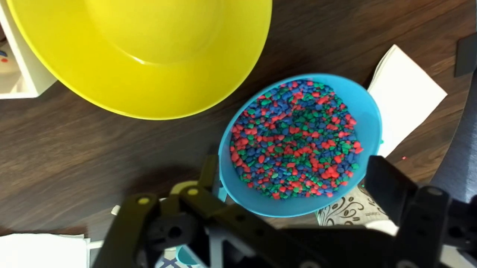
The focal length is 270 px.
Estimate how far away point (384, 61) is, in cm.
31.2
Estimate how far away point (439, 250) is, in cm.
7.5
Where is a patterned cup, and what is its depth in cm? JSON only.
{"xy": [350, 208], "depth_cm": 31.1}
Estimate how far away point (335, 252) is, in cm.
8.4
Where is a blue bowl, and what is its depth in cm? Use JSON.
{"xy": [367, 112], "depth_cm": 28.5}
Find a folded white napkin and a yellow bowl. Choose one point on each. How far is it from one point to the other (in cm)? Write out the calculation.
Folded white napkin: pixel (406, 97), depth ~ 34.2 cm
Yellow bowl: pixel (157, 85), depth ~ 25.7 cm
Offset across the image ~ 28.5 cm
Depth offset = 34.2 - 25.7 = 8.5 cm
Distance = sqrt(offset across the image**2 + depth offset**2) = sqrt(28.5**2 + 8.5**2) = 29.7 cm
